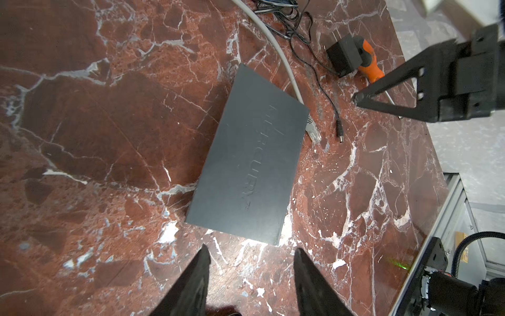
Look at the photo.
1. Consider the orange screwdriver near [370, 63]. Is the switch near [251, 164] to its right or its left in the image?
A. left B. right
A. left
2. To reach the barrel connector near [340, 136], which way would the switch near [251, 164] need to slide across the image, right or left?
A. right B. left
A. right
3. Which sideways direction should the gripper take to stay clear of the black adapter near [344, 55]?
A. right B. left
B. left
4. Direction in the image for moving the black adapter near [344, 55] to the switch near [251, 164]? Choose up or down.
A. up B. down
B. down
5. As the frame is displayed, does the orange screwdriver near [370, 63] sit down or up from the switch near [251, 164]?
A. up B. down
A. up
